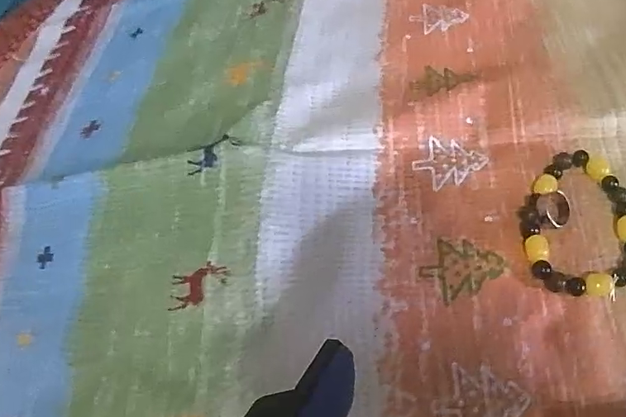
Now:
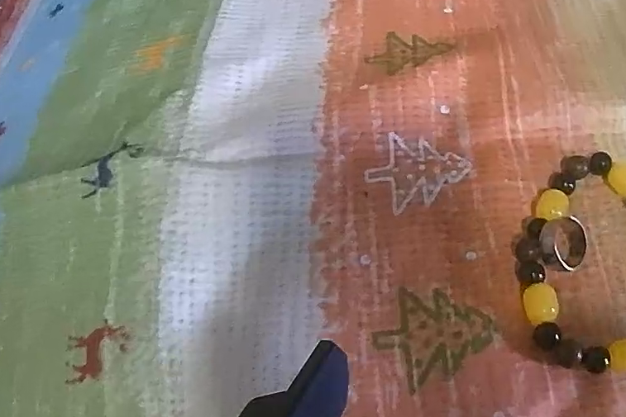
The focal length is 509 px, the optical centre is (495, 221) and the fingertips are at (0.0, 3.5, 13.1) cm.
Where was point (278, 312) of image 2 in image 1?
[350, 254]
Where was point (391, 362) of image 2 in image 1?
[432, 285]
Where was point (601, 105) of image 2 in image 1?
[582, 117]
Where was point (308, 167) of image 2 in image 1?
[370, 158]
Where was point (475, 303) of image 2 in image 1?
[491, 248]
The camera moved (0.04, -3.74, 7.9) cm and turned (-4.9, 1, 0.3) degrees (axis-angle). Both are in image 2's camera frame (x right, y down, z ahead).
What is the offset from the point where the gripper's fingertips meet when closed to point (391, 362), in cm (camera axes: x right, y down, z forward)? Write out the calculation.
Match in image 1: (432, 285)
Lens distortion: small
Without the rotation = (432, 285) rotated by (4.9, -1, -0.3) degrees = (424, 242)
Parallax in y = 242 - 362 = -120 px
Pixels from centre = 242 - 221 = 21 px
Depth = (focal length × move down - pixels from centre × move ahead) / parallax = (509 × (-3.74) - 21 × 7.9) / (-120) = (-1903.66 - 165.9) / (-120) = -2069.56 / (-120) = 17.2 cm
Right of the camera ≈ -3.7 cm
Down from the camera ≈ 5.0 cm
Offset = (right, down, depth) - fingertips = (-3.7, 5.0, 17.2) - (0.0, 3.5, 13.1) = (-3.7, 1.5, 4.1) cm
Between the fingers? no
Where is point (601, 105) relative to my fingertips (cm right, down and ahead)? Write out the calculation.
Match in image 1: (582, 117)
Lens distortion: small
Without the rotation = (582, 117) rotated by (4.9, -1, -0.3) degrees = (574, 71)
Parallax in y = 71 - 105 = -34 px
Pixels from centre = 71 - 221 = -150 px
Depth = (focal length × move down - pixels from centre × move ahead) / parallax = (509 × (-3.74) - (-150) × 7.9) / (-34) = (-1903.66 - (-1185)) / (-34) = -718.66 / (-34) = 21.1 cm
Right of the camera ≈ 4.6 cm
Down from the camera ≈ -5.0 cm
Offset = (right, down, depth) - fingertips = (4.6, -5.0, 21.1) - (0.0, 3.5, 13.1) = (4.6, -8.5, 8.0) cm
Between the fingers? no
